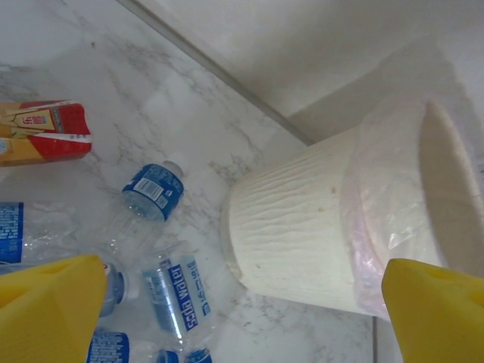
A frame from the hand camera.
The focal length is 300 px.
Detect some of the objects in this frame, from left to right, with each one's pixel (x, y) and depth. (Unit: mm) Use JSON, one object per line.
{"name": "clear plastic bottle", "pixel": [30, 232], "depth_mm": 257}
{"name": "red and orange carton", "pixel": [54, 131], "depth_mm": 287}
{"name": "clear plastic bottle", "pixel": [122, 286], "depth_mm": 312}
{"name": "clear plastic bottle", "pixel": [131, 226], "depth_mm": 375}
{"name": "clear plastic bottle", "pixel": [172, 278], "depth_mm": 337}
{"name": "white trash can", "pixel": [322, 226], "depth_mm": 312}

